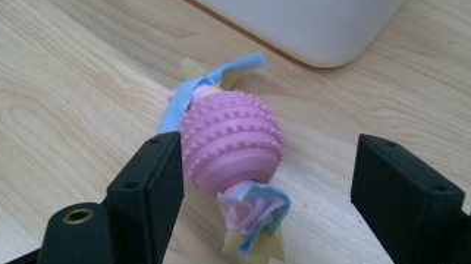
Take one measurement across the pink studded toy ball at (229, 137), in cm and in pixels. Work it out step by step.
Real span ≈ 4.6 cm
Edges: (219, 92), (239, 182)
Span in the image = √((239 - 219)² + (182 - 92)²) = 92 px
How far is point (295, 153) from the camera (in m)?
0.204
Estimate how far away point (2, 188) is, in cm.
18.5
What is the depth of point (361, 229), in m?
0.183
